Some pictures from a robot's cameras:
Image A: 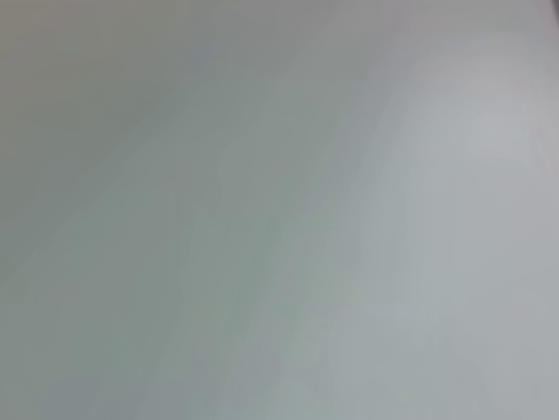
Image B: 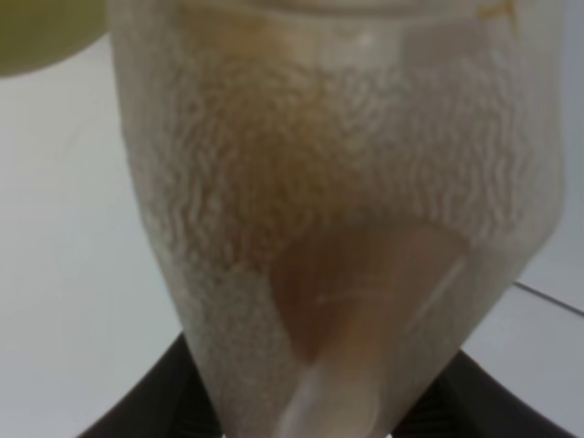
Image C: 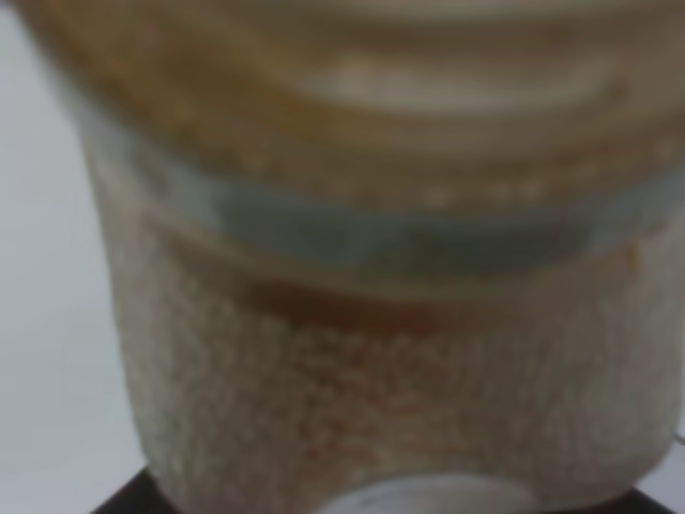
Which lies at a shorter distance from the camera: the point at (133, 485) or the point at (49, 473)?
That's the point at (133, 485).
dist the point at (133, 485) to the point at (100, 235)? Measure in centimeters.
roughly 10 centimeters
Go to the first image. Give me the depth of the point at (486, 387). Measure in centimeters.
About 42 centimeters.
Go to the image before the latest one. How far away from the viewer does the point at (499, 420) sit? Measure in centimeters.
About 8 centimeters from the camera.
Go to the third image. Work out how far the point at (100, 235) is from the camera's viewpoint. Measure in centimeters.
Roughly 17 centimeters from the viewpoint.
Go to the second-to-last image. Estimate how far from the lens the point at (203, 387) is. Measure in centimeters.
The camera is 9 centimeters from the point at (203, 387).
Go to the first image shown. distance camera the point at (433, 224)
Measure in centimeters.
47 centimeters, roughly.
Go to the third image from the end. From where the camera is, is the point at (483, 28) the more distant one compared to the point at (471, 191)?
yes
